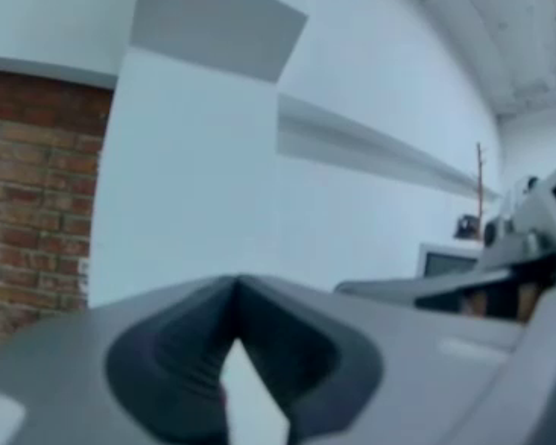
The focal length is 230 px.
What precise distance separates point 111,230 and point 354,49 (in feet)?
3.642

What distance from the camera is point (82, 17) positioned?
0.282 meters

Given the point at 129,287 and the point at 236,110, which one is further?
the point at 236,110

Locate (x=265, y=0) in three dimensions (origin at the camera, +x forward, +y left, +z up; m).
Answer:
(0.358, 0.007, 0.487)

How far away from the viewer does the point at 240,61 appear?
0.470m

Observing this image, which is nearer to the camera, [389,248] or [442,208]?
[389,248]

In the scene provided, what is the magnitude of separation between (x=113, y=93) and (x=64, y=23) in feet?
0.785

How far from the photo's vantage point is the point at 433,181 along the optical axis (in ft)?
5.489

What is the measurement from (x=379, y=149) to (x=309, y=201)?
0.590 metres

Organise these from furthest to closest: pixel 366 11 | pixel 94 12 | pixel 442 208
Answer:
pixel 442 208
pixel 366 11
pixel 94 12

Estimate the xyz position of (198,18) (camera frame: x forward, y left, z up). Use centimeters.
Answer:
(34.5, 16.1, 43.7)

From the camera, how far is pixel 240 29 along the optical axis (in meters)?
0.399

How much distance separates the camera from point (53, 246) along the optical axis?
1.503ft

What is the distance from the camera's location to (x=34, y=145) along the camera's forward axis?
14.92 inches

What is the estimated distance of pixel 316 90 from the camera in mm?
687

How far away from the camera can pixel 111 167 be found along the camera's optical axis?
374 mm

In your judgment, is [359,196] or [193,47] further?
[359,196]

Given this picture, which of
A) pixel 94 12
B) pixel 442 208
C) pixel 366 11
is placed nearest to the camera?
pixel 94 12

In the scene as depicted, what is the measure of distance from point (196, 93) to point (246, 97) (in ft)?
0.441

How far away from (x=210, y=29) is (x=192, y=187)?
0.373 metres

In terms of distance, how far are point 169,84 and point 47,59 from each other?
32.1 centimetres

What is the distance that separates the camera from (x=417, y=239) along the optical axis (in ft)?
5.002

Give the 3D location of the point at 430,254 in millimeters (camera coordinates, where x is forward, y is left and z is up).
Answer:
(1107, -760, -188)
